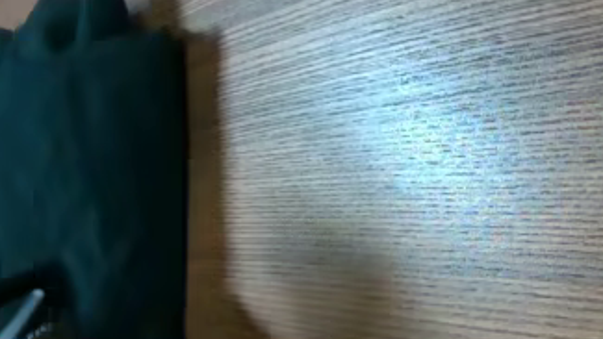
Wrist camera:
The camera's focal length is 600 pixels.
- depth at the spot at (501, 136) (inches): 6.6
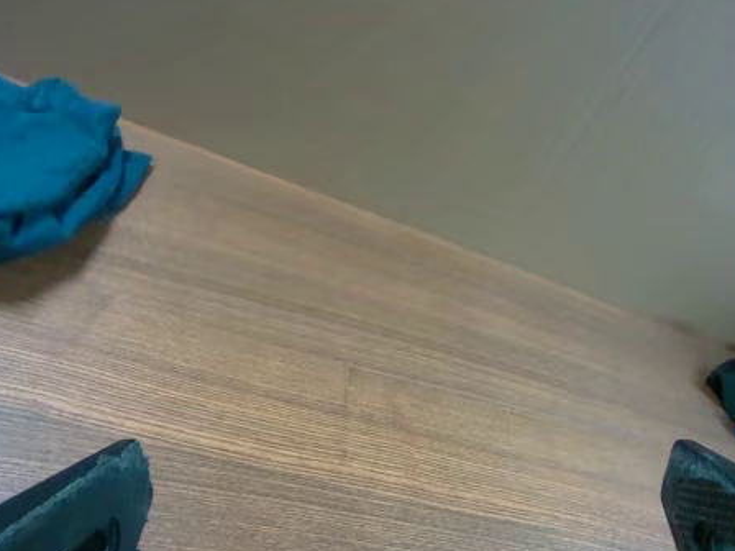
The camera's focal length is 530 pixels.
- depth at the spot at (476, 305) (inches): 21.5
